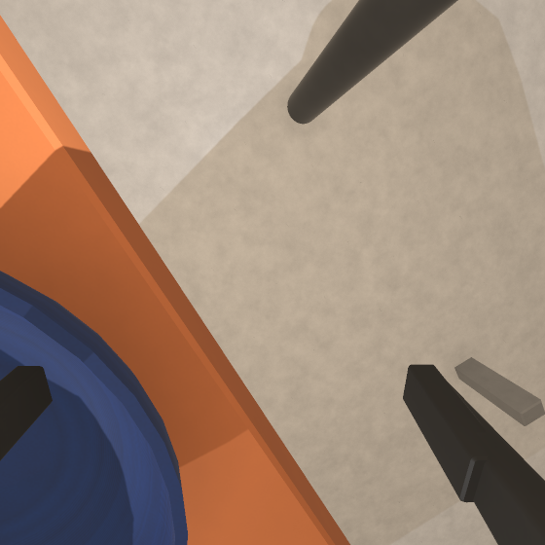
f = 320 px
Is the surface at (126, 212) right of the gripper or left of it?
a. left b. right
a
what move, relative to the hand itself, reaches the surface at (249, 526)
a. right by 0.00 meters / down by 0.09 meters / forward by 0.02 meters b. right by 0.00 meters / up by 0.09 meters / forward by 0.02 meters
a
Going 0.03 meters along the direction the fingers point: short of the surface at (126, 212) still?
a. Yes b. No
a
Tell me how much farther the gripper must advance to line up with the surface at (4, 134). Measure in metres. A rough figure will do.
0.03 meters
